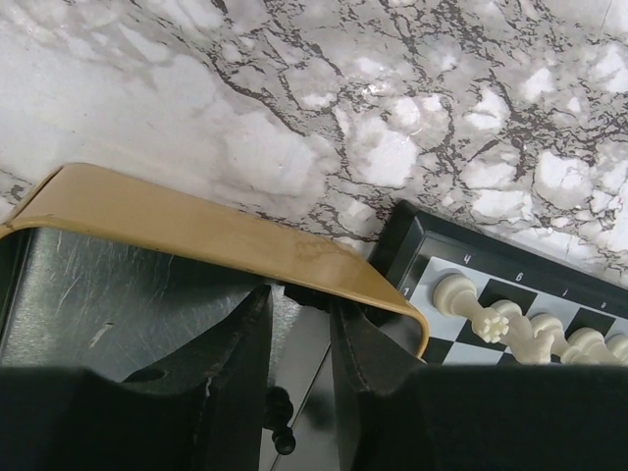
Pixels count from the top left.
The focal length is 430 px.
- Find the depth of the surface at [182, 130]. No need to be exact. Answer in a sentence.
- The z-distance from the camera to the surface at [182, 130] is 132mm.
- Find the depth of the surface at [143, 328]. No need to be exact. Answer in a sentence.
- The z-distance from the camera to the surface at [143, 328] is 149mm.
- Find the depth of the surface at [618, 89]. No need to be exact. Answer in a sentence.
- The z-distance from the camera to the surface at [618, 89] is 180mm.
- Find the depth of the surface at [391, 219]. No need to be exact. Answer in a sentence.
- The z-distance from the camera to the surface at [391, 219] is 165mm.
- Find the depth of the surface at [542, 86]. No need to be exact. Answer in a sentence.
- The z-distance from the camera to the surface at [542, 86] is 167mm.
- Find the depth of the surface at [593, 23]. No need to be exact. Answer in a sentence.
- The z-distance from the camera to the surface at [593, 23] is 164mm.
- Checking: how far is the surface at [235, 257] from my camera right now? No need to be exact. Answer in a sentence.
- Along the camera's viewing axis, the surface at [235, 257] is 107mm out.
